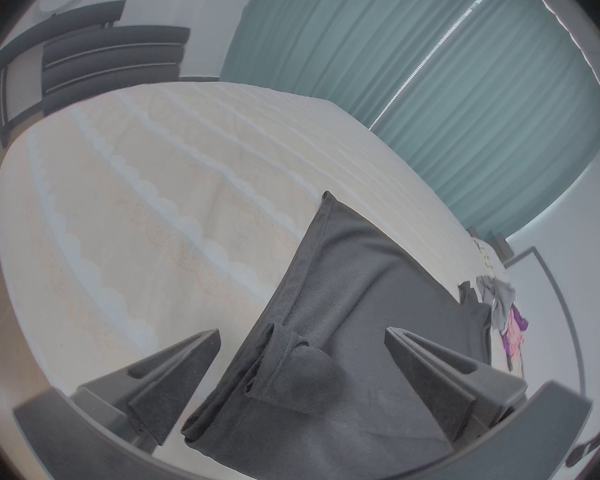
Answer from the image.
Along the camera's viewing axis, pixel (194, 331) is 9.7 centimetres out.
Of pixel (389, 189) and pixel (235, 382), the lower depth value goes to pixel (235, 382).
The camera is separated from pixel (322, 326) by 13.9 centimetres.
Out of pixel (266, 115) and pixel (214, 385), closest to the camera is pixel (214, 385).
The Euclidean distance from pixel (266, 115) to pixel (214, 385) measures 43.6 centimetres.
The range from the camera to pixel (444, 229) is 57.6 centimetres.
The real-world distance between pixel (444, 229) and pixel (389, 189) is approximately 35.8 centimetres.
